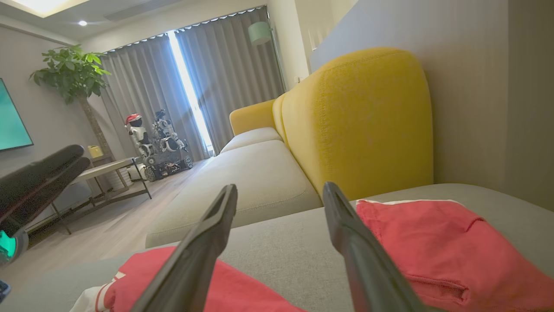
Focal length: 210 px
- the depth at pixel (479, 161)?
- 45 centimetres.
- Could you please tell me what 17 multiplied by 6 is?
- 17 multiplied by 6 is 102.
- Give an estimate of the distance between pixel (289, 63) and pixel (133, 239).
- 237 centimetres.
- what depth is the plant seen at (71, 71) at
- 262 centimetres.
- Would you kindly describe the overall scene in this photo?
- This is a living room seen at a tilt, with a long sofa that has grey seats and a yellow back. Two dark gripper fingers reach in from the bottom, with red fabric lying on either side of them. In the background there are grey curtains, a leafy plant, a low table and some robot-like machines.
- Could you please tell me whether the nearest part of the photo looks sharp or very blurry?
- Fairly sharp, slightly soft
